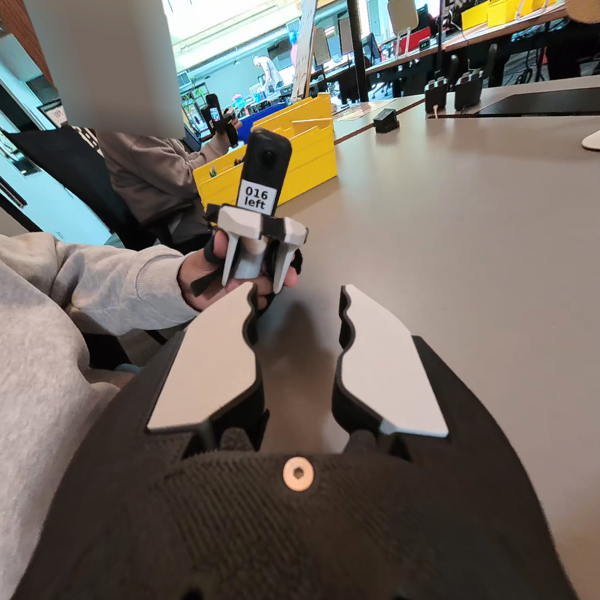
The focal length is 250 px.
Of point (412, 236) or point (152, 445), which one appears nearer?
point (152, 445)

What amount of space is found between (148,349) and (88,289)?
4.909 ft

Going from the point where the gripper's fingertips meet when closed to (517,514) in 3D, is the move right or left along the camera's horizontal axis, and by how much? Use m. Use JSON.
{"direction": "right", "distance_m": 0.043}

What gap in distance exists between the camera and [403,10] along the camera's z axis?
1.98 m

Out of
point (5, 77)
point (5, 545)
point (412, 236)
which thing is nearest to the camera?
point (5, 545)

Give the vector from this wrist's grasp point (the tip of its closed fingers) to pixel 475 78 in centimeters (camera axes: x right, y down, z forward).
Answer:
(37.5, -46.4, 39.1)

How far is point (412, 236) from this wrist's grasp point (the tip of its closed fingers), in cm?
21.7

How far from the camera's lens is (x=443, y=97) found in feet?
2.02

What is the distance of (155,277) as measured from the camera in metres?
0.30

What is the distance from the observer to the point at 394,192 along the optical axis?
1.308 feet

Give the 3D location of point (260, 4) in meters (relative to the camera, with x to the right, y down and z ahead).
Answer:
(-0.745, -5.517, 4.706)

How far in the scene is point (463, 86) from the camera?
0.55 metres

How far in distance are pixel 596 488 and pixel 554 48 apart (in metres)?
2.52

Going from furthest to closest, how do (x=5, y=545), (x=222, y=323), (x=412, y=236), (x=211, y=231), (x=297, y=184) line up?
(x=211, y=231) > (x=297, y=184) > (x=412, y=236) > (x=5, y=545) > (x=222, y=323)

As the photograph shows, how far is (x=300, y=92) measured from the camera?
1.06 m

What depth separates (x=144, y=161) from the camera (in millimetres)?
870

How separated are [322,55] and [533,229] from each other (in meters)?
4.14

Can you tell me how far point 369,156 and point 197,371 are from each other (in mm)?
630

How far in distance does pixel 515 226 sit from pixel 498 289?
0.10 m

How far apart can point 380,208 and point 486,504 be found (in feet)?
1.25

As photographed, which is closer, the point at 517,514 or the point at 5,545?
the point at 517,514

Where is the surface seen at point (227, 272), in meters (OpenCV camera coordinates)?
(-0.053, -0.020, 0.183)

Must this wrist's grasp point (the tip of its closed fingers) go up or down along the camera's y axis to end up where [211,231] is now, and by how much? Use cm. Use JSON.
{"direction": "up", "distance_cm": 28.2}

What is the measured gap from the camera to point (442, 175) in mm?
386

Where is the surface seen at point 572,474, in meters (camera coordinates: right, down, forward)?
(0.132, 0.084, 0.122)

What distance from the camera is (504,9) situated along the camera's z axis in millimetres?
1453

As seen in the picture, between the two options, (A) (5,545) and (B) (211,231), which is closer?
(A) (5,545)
